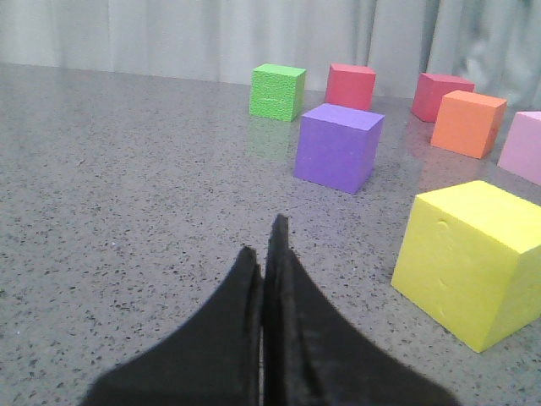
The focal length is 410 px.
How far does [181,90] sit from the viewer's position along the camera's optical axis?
2.145 feet

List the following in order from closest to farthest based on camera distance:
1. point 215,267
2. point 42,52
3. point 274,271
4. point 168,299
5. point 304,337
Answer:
1. point 304,337
2. point 274,271
3. point 168,299
4. point 215,267
5. point 42,52

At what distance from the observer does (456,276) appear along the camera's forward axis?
0.699 ft

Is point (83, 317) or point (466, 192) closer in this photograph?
point (83, 317)

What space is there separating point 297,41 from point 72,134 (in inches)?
16.78

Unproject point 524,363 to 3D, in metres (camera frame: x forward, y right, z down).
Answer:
(0.207, 0.126, 0.089)

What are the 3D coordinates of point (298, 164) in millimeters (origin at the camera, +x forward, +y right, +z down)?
(382, 25, -18)

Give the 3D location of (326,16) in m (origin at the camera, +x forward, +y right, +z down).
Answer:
(0.702, 0.093, -0.282)

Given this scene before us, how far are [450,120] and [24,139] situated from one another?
46.1cm

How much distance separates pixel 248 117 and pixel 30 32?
42.8 cm

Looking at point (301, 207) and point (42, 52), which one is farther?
point (42, 52)

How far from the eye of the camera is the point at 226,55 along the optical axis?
0.723 m

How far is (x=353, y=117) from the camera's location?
0.370 m

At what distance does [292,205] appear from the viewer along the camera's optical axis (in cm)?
33.8

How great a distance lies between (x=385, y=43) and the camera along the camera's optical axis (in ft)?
2.355

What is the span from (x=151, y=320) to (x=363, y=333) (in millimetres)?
108

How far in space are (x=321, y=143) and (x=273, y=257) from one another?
0.255 meters

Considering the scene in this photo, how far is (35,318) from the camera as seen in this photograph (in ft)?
0.670

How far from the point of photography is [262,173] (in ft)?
1.273

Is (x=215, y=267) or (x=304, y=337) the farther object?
(x=215, y=267)

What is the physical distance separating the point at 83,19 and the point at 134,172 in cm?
45.8

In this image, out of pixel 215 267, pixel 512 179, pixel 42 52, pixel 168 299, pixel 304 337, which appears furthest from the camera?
pixel 42 52

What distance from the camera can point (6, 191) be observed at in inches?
12.35
